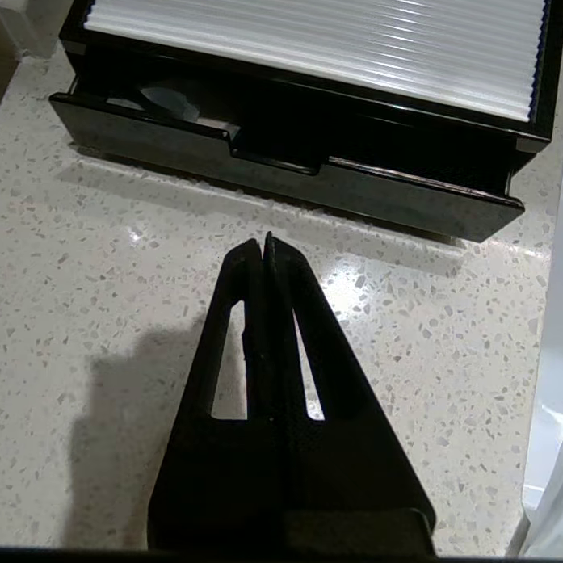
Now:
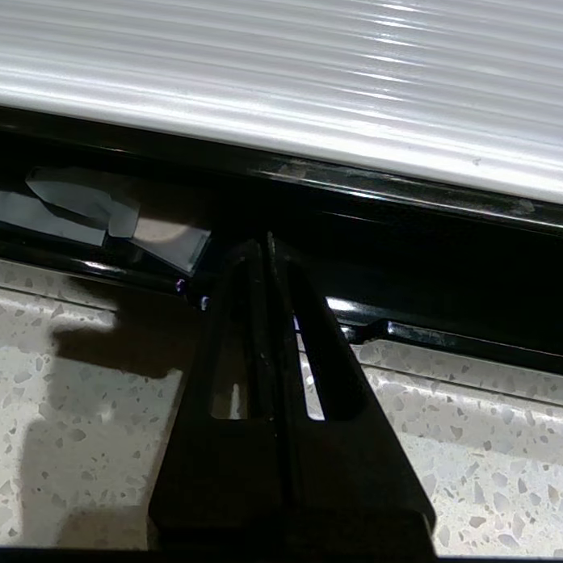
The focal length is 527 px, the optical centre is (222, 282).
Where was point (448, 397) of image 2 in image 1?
[377, 234]
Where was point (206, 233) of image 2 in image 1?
[238, 127]
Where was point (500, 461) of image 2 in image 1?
[404, 271]
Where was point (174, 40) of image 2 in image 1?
[226, 10]
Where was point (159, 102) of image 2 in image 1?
[217, 41]
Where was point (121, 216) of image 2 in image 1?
[190, 111]
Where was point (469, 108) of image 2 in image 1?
[377, 50]
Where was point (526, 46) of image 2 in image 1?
[411, 19]
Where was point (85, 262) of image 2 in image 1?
[174, 123]
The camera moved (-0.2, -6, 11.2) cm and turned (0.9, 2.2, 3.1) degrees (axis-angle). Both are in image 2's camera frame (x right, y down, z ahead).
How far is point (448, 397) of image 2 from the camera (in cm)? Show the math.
Same point in image 1: (377, 234)
Lens distortion: small
Without the rotation = (377, 234) rotated by (-0.9, -2.2, -3.1) degrees = (353, 235)
Parallax in y = 235 - 397 = -162 px
Pixels from centre = 235 - 282 = -47 px
Depth = (focal length * move down - pixels from centre * move ahead) / parallax = (527 * (-6) - (-47) * 11.2) / (-162) = (-3162 - (-526.4)) / (-162) = -2635.6 / (-162) = 16.3 cm
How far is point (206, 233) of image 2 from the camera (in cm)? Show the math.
Same point in image 1: (238, 127)
Lens distortion: small
Without the rotation = (238, 127) rotated by (-0.9, -2.2, -3.1) degrees = (210, 136)
Parallax in y = 136 - 233 = -97 px
Pixels from centre = 136 - 282 = -146 px
Depth = (focal length * move down - pixels from centre * move ahead) / parallax = (527 * (-6) - (-146) * 11.2) / (-97) = (-3162 - (-1635.2)) / (-97) = -1526.8 / (-97) = 15.7 cm
